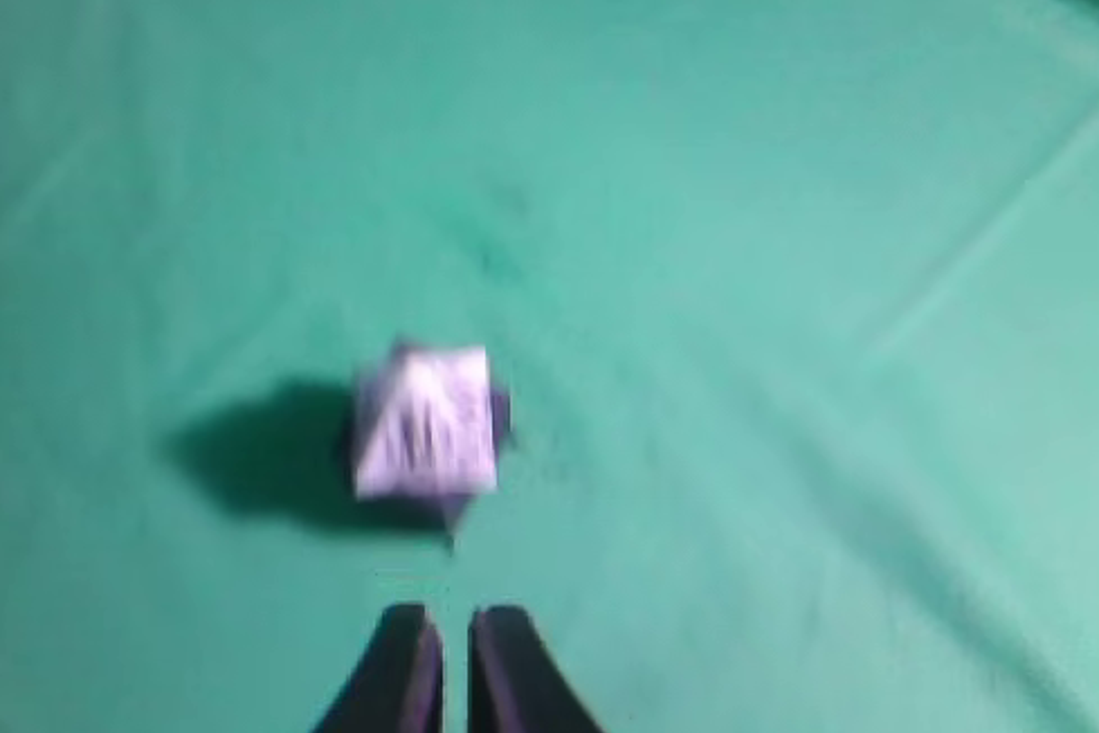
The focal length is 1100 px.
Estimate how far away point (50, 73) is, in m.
0.67
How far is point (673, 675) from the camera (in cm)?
48.6
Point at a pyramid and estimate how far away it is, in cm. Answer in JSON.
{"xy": [432, 419], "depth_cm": 46.1}
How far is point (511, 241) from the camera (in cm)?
59.5
